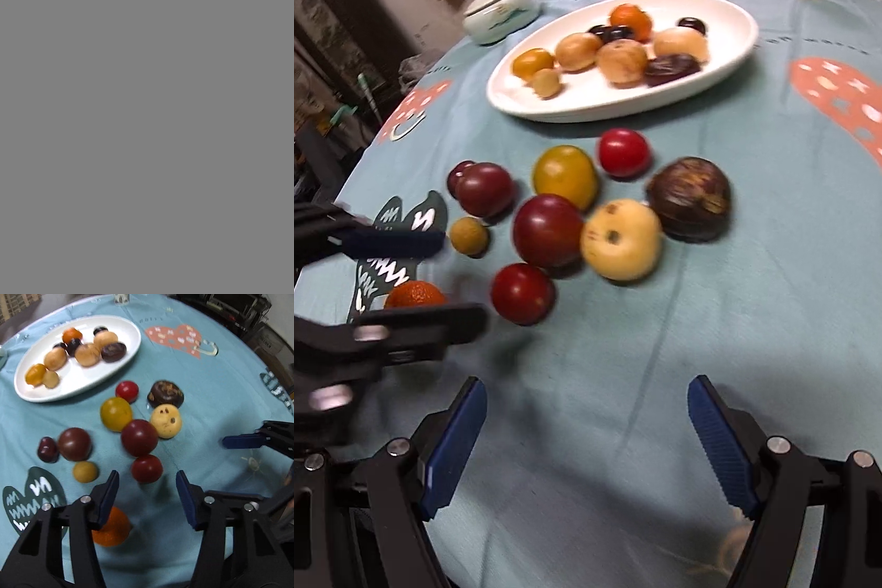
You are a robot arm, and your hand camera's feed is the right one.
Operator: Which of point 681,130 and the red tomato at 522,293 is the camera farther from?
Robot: Point 681,130.
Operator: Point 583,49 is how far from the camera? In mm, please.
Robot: 227 mm.
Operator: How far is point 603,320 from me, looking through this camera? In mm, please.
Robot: 157 mm.
